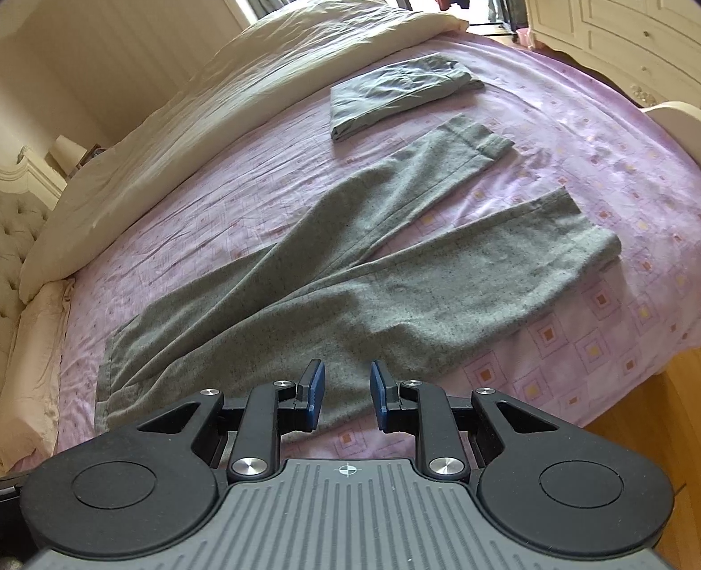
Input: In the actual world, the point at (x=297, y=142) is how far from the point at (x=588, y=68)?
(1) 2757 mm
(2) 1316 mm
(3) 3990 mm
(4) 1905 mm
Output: 4
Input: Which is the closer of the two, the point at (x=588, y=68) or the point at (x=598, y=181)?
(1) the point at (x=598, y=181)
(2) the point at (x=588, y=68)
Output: 1
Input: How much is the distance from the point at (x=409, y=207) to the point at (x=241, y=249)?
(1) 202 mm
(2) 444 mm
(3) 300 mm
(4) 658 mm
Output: 3
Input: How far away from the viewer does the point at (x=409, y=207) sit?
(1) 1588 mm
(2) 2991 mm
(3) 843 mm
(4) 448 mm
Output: 4
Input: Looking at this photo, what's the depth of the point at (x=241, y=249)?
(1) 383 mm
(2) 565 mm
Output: 2
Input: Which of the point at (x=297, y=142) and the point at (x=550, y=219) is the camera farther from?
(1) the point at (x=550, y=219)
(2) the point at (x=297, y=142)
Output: 2
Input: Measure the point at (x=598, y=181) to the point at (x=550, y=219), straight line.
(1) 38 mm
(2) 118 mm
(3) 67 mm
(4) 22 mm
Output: 2
